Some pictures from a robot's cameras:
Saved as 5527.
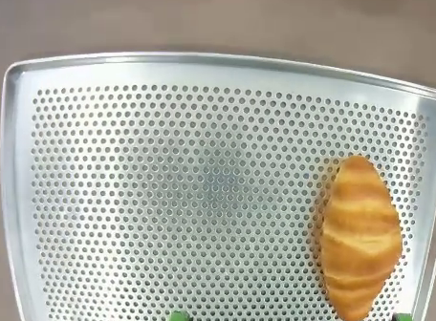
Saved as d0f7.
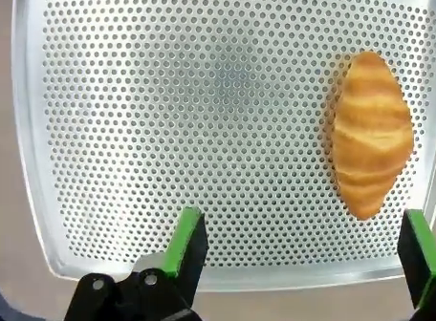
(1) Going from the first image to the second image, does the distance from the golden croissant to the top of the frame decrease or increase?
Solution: Decrease.
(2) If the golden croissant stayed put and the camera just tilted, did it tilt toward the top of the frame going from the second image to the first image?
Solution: Yes.
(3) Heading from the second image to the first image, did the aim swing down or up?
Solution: Up.
